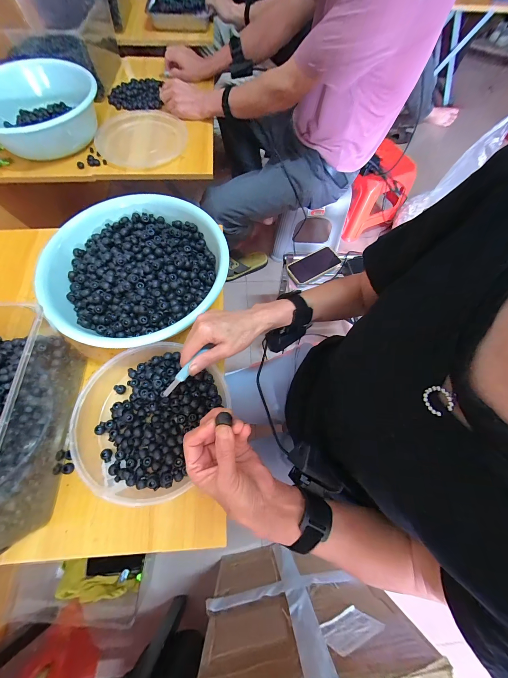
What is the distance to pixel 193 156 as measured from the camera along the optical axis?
653mm

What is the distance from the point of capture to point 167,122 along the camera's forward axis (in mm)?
695

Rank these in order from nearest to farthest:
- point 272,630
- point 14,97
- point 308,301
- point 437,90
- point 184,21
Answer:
1. point 308,301
2. point 272,630
3. point 14,97
4. point 184,21
5. point 437,90

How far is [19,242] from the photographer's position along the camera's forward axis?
545 mm

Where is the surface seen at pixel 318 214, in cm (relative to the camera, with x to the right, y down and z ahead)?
(24.7, -47.4, 96.2)

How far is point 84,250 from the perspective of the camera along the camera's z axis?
0.463 m

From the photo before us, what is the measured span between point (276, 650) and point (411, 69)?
45.80 inches

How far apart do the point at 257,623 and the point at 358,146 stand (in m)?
1.137

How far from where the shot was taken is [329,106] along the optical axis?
25.29 inches

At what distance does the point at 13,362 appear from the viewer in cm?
38.1

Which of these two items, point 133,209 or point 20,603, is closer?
point 133,209

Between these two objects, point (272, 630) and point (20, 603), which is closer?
point (272, 630)

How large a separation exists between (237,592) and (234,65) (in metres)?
1.417

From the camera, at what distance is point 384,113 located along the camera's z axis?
653 mm

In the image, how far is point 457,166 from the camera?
40.75 inches

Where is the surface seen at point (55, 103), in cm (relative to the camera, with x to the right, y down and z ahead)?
(-53.1, -63.0, 67.2)

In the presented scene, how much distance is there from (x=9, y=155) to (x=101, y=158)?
9.00 inches

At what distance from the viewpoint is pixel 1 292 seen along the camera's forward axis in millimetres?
524

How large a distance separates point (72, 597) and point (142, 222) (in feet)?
3.126

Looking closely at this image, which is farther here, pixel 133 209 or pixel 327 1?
pixel 327 1

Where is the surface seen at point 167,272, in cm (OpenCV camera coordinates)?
(-14.8, -11.4, 43.0)

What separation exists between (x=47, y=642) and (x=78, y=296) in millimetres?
909

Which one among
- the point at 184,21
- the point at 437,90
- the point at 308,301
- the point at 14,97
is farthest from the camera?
the point at 437,90
